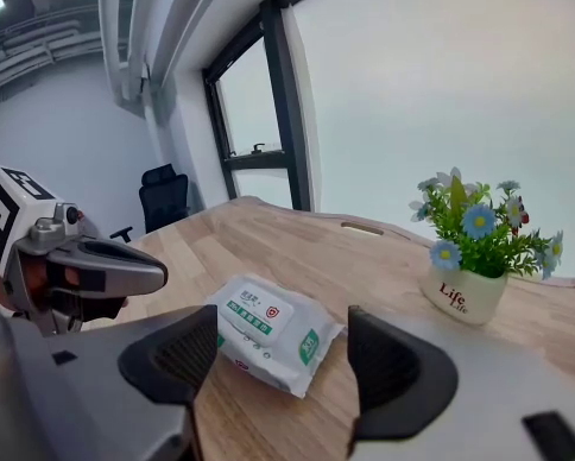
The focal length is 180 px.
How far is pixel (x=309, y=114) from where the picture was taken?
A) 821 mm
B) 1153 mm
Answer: A) 821 mm
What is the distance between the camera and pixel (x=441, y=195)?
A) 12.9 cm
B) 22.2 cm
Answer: B) 22.2 cm
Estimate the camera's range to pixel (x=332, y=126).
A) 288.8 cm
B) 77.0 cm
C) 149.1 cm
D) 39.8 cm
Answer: B) 77.0 cm
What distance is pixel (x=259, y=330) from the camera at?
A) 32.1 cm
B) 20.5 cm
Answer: B) 20.5 cm
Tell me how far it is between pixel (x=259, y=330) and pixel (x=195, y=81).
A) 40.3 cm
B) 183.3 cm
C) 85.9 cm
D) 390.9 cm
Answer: B) 183.3 cm
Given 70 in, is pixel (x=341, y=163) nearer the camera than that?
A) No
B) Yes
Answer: B) Yes
